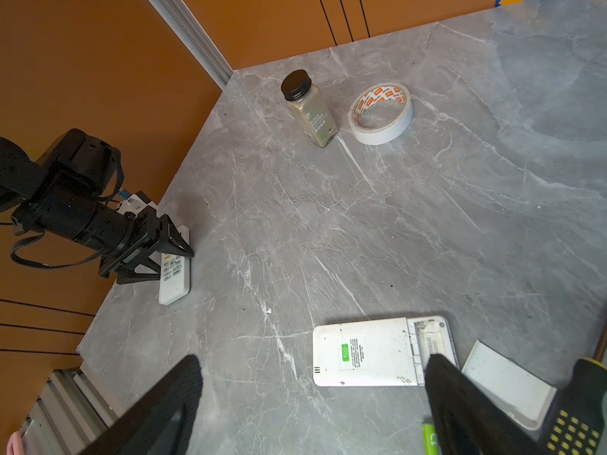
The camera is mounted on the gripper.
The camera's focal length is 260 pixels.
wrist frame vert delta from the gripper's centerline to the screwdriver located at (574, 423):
Down 112 mm.
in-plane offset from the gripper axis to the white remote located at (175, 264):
Left 232 mm and down 180 mm.
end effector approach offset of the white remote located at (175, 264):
310 mm.
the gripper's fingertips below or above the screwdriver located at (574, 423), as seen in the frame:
Above.
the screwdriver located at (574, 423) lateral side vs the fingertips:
Right.
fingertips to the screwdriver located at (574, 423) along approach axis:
38 mm.
